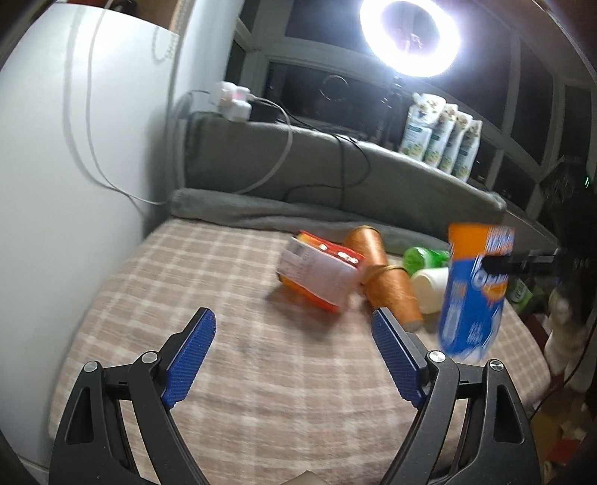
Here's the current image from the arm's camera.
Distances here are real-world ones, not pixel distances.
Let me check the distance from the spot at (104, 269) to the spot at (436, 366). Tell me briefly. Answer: About 42.4 centimetres.
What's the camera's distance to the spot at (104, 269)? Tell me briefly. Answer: Looks like 27.8 centimetres.
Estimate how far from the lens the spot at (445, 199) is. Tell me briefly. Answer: 43.9 centimetres from the camera.
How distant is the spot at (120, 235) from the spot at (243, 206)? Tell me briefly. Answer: Looks like 24.2 centimetres.
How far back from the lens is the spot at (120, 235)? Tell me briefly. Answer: Around 32.0 centimetres.
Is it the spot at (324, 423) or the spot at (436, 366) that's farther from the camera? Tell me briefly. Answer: The spot at (324, 423), by depth.
